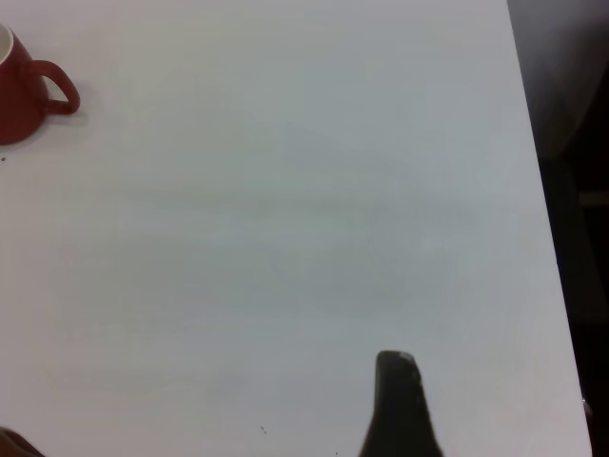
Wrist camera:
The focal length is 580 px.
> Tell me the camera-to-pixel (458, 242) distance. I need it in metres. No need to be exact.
Roughly 0.53 metres from the viewpoint.
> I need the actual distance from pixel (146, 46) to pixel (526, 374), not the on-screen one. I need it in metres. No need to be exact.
approx 0.49 metres
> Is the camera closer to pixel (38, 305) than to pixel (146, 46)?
Yes.
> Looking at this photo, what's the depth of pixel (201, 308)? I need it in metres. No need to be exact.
It's 0.49 metres away.
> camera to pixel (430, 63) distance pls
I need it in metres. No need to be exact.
Pixel (430, 63) sits about 0.63 metres away.
